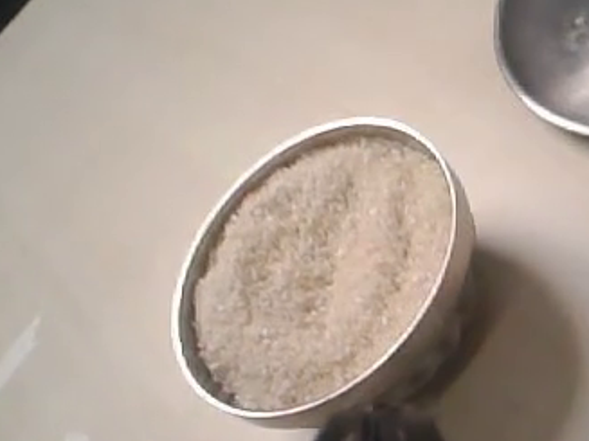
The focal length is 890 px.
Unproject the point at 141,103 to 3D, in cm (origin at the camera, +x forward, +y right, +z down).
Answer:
(65.1, -10.8, -8.3)

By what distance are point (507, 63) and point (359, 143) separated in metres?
0.095

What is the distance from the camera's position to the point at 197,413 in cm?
45.3

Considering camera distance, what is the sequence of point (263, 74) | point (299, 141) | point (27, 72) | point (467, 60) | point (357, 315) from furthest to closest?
point (27, 72) → point (263, 74) → point (467, 60) → point (299, 141) → point (357, 315)

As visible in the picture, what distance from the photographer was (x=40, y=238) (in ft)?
2.098

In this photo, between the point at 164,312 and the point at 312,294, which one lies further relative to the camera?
the point at 164,312

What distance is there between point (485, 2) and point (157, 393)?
0.898ft

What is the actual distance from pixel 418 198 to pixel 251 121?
0.223m

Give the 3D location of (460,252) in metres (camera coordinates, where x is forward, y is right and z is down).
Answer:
(0.325, 0.061, 0.012)

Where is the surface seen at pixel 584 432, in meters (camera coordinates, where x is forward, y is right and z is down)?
(0.318, 0.107, 0.078)

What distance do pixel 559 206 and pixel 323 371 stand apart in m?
0.128

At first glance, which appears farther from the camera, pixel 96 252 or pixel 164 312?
pixel 96 252

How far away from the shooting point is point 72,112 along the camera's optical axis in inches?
27.86

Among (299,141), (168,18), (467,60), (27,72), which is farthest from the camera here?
(27,72)

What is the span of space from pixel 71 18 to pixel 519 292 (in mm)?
562

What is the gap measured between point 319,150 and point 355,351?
0.102 metres

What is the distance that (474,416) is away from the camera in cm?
35.0

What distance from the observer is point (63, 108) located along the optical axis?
722mm

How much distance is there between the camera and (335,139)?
15.48 inches

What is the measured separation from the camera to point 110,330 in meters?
0.534

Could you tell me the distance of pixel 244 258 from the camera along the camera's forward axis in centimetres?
39.1

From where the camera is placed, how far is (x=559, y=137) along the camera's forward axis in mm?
398

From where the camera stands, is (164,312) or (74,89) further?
(74,89)
